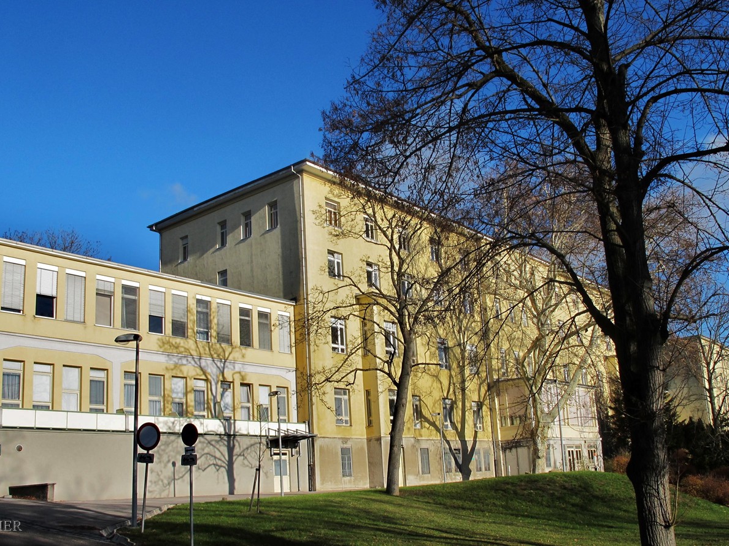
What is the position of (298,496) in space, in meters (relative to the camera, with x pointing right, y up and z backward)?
(-2.42, -8.21, -28.90)

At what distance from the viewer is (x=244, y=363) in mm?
38552

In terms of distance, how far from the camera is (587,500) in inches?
1313

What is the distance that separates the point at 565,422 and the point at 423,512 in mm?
28590

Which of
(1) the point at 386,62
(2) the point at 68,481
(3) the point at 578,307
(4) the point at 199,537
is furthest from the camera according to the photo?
(3) the point at 578,307

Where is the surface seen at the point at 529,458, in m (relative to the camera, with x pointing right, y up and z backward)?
(10.74, -12.08, -51.07)

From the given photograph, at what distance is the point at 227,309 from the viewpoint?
3840 cm

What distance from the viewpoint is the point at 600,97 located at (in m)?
10.5

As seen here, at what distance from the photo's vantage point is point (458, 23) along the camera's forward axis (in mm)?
10489

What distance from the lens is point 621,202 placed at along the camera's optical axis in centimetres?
1034

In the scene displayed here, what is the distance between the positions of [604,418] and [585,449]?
103 inches

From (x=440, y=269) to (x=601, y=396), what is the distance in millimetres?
35537

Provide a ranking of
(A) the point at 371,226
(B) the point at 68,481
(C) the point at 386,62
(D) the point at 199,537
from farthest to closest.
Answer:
(A) the point at 371,226
(B) the point at 68,481
(D) the point at 199,537
(C) the point at 386,62

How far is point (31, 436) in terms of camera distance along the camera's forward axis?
92.4 feet

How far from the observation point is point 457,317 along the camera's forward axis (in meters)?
11.7

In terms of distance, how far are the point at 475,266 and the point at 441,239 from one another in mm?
743

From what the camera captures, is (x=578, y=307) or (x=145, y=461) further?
(x=578, y=307)

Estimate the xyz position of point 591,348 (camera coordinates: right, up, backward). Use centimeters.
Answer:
(1155, -384, -4000)

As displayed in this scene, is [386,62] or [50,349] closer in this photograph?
[386,62]

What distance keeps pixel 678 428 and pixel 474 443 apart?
13242 mm

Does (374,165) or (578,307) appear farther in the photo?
(578,307)

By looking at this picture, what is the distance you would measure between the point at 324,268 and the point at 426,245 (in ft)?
89.5

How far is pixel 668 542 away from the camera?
988cm
